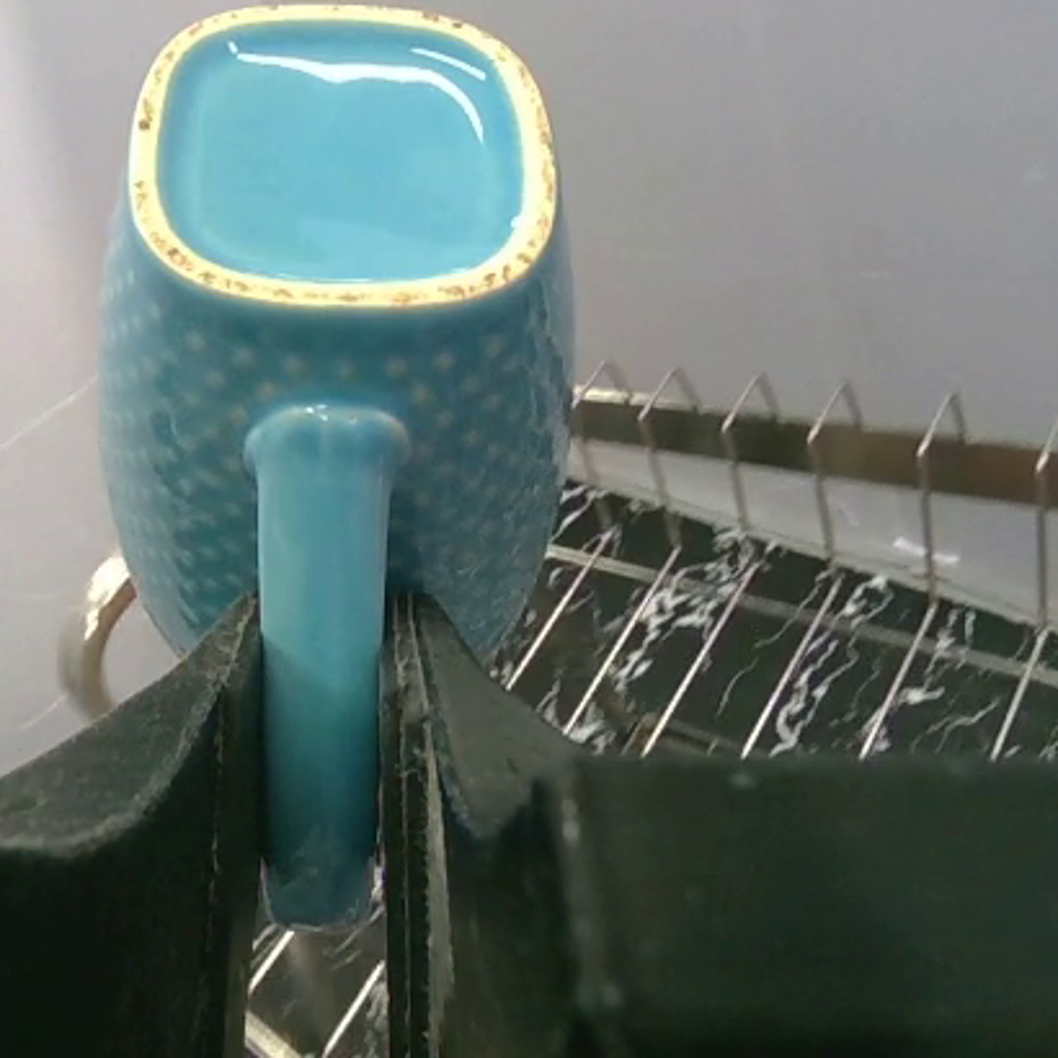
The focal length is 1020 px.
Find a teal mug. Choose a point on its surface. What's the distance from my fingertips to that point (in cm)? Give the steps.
Where the fingertips would meet: at (333, 609), depth ~ 14.9 cm
Teal mug: at (339, 305), depth ~ 11.1 cm
Forward = object depth - fingertip depth = 11.1 - 14.9 = -3.8 cm
Right of the fingertips ~ 0.3 cm
Down from the fingertips ~ -3.7 cm
Total distance = sqrt(forward**2 + right**2 + down**2) = sqrt((-3.8)**2 + 0.3**2 + (-3.7)**2) = 5.3 cm
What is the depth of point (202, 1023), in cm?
6.6
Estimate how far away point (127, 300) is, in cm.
12.1
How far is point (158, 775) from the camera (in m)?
0.077
